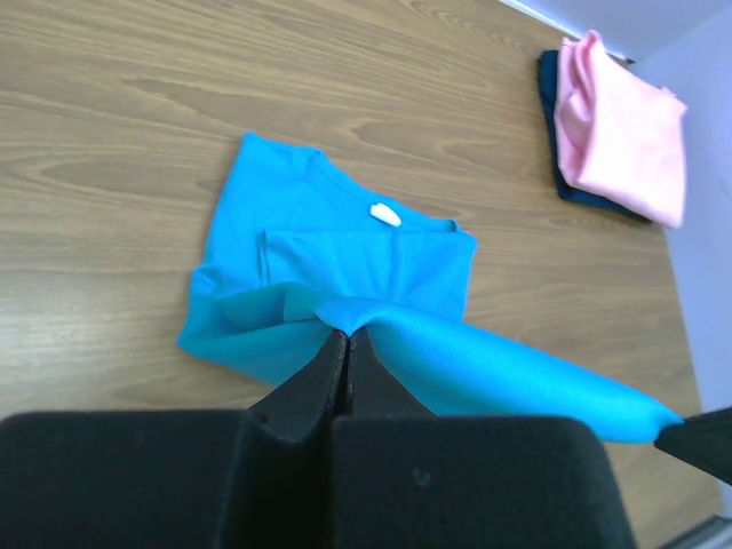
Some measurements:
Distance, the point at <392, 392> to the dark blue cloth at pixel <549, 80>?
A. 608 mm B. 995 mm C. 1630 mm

A. 608 mm

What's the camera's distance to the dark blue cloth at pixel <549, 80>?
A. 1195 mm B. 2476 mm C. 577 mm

C. 577 mm

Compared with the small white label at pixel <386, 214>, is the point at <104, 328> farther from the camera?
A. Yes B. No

B. No

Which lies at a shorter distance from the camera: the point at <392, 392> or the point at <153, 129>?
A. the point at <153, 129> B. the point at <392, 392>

B. the point at <392, 392>

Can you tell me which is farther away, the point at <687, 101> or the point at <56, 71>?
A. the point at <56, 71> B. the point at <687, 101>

B. the point at <687, 101>

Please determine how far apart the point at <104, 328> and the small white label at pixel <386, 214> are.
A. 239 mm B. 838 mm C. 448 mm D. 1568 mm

A. 239 mm

